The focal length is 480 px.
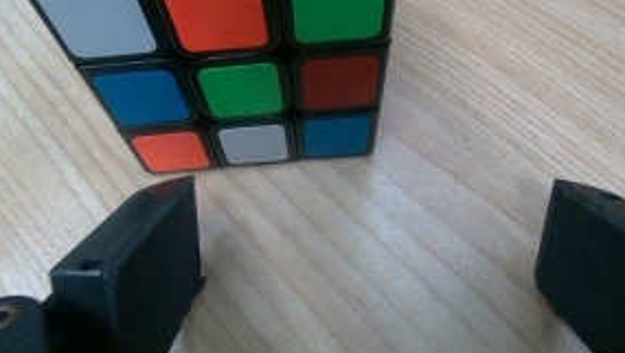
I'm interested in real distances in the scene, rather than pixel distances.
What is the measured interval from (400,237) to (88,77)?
0.226 ft

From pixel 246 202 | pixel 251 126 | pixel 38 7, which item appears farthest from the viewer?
pixel 246 202

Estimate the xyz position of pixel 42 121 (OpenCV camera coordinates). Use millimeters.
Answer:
(-69, -14, 123)

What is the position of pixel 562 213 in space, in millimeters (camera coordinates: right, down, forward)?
(44, 7, 83)

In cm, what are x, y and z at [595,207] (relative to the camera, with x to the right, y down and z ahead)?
(4.6, 0.5, 7.6)

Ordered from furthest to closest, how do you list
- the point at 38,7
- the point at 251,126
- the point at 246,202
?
the point at 246,202, the point at 251,126, the point at 38,7

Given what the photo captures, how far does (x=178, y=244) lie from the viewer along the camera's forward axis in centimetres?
7.8

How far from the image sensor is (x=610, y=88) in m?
0.12

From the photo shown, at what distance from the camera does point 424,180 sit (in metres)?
0.11

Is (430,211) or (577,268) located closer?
(577,268)

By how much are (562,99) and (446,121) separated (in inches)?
1.27

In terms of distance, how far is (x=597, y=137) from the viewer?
11.8 centimetres

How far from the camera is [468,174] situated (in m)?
0.11

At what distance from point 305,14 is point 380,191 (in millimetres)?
54

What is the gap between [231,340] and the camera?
9.5 centimetres

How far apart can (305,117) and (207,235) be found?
3.7 centimetres

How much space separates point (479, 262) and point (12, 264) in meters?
0.10

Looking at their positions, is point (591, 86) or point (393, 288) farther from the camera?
point (591, 86)

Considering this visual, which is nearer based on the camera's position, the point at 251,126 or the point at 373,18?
the point at 373,18

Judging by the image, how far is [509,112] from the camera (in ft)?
0.40

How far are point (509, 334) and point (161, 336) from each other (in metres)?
0.07

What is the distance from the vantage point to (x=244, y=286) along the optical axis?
0.10 meters

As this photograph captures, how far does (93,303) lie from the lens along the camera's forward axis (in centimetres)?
5.6
